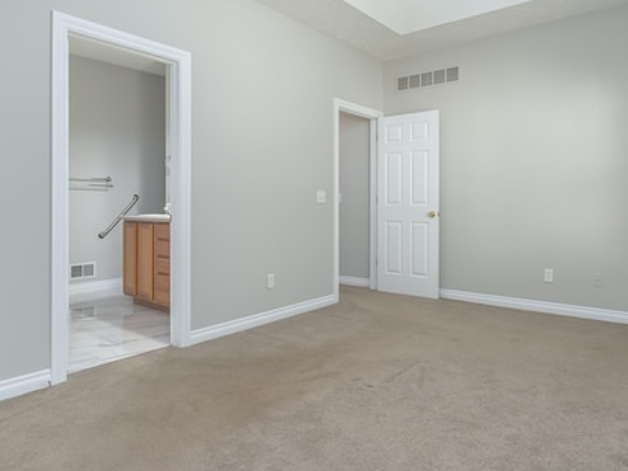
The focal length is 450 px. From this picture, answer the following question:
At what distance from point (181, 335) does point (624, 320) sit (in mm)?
3779

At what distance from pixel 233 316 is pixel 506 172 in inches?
121

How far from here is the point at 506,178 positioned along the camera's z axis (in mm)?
4587

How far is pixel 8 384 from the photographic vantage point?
268 cm

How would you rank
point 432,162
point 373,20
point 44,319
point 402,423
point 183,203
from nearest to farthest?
point 402,423 < point 44,319 < point 183,203 < point 373,20 < point 432,162

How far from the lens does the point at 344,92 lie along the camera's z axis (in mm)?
4912

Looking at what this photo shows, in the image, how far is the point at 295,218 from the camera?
14.5 feet

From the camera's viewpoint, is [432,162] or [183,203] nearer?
[183,203]

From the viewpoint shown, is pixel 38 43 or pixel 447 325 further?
pixel 447 325

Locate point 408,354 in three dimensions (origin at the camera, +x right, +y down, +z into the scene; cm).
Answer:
(69, 84, 327)

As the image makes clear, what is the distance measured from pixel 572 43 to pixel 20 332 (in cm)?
493

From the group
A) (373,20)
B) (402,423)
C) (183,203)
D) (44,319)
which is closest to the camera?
(402,423)

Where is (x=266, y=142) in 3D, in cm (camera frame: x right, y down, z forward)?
(-41, -84, 405)

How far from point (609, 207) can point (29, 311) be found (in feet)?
14.9

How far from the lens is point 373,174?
5.56 meters

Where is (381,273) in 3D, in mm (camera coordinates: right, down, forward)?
(836, 457, 5533)

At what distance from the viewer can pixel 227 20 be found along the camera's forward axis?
365 cm

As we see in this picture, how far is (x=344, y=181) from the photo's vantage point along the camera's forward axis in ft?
19.5

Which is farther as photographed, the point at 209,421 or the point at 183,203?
the point at 183,203

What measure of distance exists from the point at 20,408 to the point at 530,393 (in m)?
2.75

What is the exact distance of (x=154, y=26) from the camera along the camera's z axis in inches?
125

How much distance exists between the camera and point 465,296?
495 centimetres

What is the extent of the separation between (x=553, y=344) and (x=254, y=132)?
2963mm
